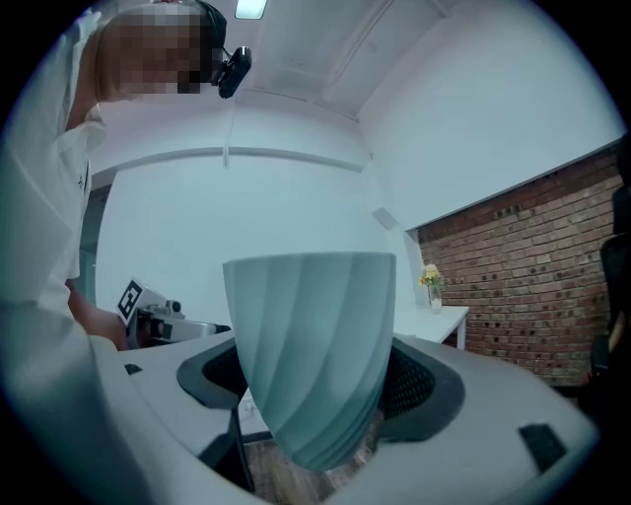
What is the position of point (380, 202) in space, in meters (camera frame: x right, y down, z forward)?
(0.512, -0.419, 1.122)

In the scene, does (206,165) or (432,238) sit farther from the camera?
(432,238)

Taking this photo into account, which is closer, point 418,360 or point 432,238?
point 418,360

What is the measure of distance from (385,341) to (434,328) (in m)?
0.818

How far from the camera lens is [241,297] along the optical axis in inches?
2.52

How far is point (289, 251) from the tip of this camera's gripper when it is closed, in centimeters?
79.8

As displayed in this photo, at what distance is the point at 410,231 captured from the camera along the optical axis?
114.1 centimetres

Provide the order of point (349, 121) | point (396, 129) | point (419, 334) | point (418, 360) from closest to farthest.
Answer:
point (418, 360) → point (419, 334) → point (396, 129) → point (349, 121)

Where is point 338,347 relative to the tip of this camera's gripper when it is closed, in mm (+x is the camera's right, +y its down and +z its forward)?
(16, -11, -47)

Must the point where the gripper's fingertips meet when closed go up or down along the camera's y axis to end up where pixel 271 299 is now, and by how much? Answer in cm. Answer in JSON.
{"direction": "up", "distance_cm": 3.4}

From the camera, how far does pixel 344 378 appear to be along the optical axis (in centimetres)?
6.1

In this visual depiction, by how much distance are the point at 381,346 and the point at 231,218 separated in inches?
36.64

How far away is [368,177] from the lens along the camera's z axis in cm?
120.8

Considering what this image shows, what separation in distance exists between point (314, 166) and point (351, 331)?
1269 millimetres

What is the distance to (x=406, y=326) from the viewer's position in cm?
69.6

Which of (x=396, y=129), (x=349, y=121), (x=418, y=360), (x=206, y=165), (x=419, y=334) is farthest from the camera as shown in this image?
(x=349, y=121)

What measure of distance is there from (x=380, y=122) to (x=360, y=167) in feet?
1.853

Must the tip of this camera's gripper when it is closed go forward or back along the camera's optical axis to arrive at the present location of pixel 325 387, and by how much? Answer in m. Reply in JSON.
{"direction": "back", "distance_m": 0.047}

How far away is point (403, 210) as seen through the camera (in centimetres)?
111.0

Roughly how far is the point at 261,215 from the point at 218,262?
14.68 inches

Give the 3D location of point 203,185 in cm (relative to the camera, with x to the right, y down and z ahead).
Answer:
(-70.6, -42.3, 74.0)

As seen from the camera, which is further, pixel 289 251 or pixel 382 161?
pixel 382 161

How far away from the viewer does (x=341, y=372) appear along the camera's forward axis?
0.198 ft

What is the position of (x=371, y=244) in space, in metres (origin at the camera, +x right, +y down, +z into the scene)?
(0.434, -0.079, 1.153)

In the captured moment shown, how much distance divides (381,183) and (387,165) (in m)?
0.233

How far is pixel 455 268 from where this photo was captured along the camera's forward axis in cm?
86.7

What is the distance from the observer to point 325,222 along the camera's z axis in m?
1.025
